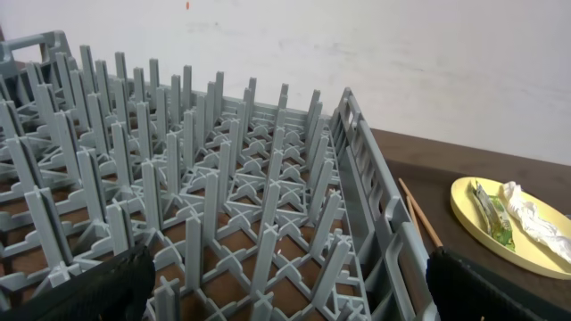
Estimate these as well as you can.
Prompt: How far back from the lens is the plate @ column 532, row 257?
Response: 360 millimeters

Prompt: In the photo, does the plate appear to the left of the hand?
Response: no

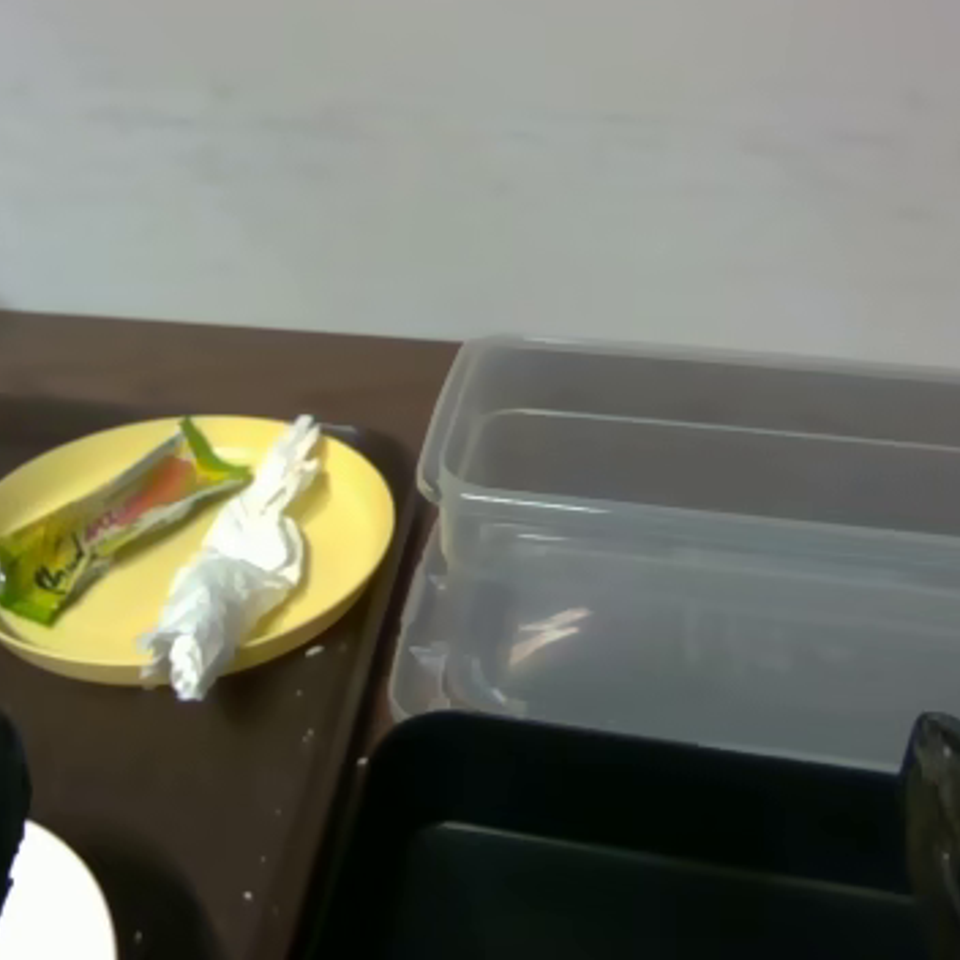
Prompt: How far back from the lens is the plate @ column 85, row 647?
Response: 339 millimeters

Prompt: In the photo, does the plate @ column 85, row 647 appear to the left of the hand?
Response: yes

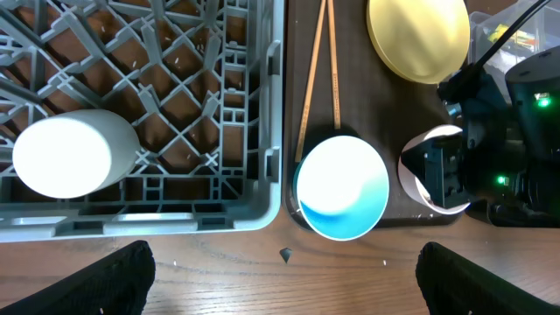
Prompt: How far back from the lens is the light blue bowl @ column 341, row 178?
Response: 366 millimeters

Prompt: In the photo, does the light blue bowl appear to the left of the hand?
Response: no

